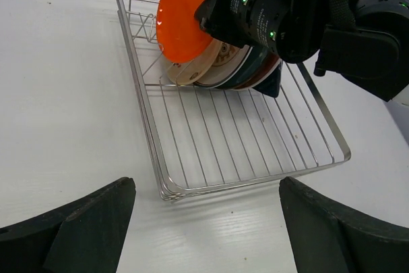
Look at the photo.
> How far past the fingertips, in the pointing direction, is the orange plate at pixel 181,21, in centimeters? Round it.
The orange plate at pixel 181,21: 31cm.
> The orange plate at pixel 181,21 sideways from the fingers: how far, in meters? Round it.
0.05m left, roughly.
